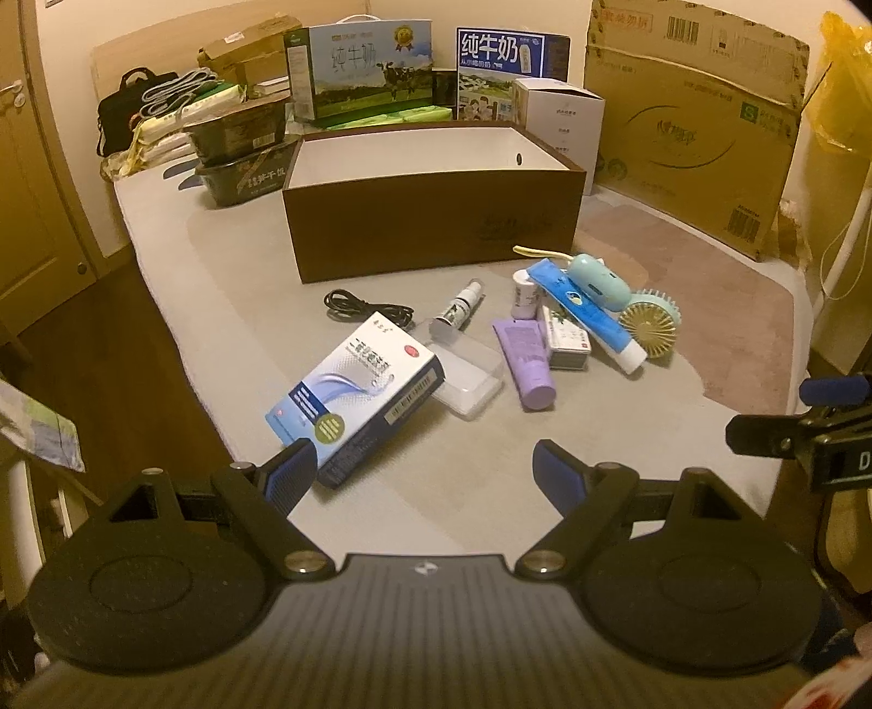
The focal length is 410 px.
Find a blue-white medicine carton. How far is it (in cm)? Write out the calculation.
Location: (355, 393)
Opposite edges: (322, 361), (393, 436)
Size in the image = √((393 - 322)² + (436 - 361)²) = 103 px
True size ≈ 7.5 cm
Distance from the camera = focal length × true size / size in the image = 410 × 7.5 / 103 = 29.9 cm
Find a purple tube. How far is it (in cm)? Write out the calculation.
Location: (526, 363)
Opposite edges: (509, 369), (546, 355)
Size in the image = √((546 - 509)² + (369 - 355)²) = 40 px
True size ≈ 3.5 cm
Distance from the camera = focal length × true size / size in the image = 410 × 3.5 / 40 = 35.9 cm
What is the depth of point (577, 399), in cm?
33.5
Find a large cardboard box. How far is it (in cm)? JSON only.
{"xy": [698, 126], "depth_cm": 47.7}
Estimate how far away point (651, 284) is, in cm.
45.9
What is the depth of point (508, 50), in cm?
62.7
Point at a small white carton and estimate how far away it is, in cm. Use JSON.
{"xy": [567, 338], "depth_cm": 35.1}
